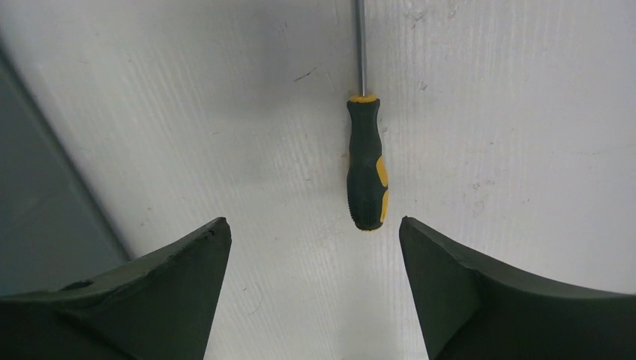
left or right of the gripper, the screwdriver?
Answer: Right
How far must the end effector move forward until its tips are level with the screwdriver, in cm?
Answer: About 3.8 cm
